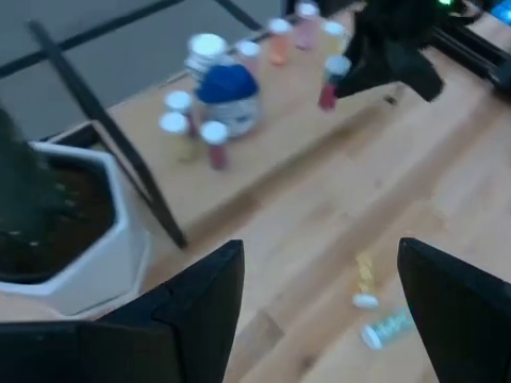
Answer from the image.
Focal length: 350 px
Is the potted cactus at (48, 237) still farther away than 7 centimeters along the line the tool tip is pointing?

Yes

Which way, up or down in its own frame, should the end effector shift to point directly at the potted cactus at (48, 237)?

It's down in the gripper's frame.

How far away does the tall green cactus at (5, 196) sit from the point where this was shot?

Roughly 21.2 centimeters from the viewpoint.

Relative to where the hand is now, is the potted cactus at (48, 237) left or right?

Going by the photo, left.

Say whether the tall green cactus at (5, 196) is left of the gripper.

Yes

